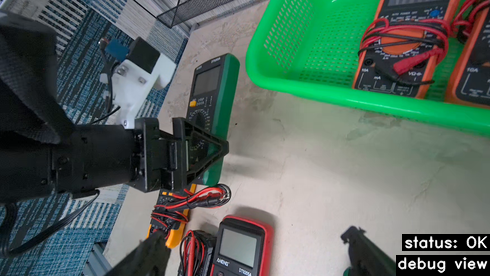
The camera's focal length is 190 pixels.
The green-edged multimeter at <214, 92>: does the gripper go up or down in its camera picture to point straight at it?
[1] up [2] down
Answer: [1] up
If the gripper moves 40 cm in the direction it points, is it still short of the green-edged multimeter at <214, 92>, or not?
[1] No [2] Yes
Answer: [1] No
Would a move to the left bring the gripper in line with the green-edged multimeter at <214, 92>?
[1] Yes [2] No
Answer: [1] Yes
